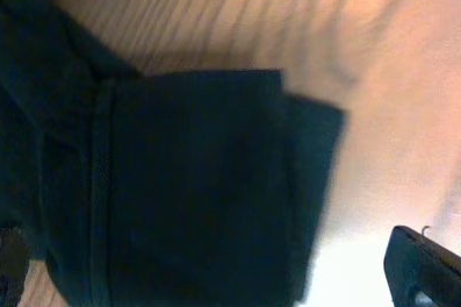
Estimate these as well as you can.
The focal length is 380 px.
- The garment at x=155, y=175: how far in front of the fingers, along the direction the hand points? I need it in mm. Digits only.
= 47
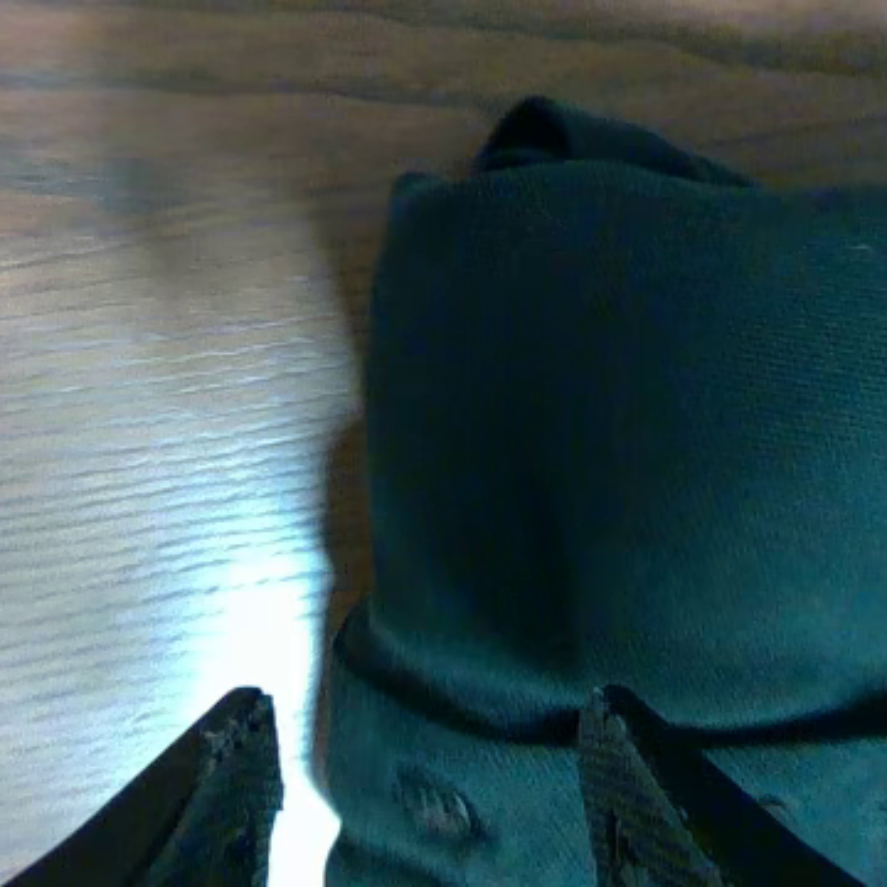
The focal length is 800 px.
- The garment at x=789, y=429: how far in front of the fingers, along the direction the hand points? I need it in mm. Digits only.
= 43
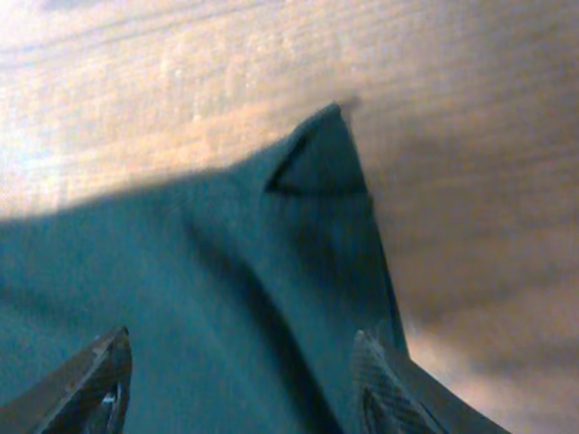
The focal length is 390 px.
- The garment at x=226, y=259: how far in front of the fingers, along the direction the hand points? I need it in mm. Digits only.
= 83
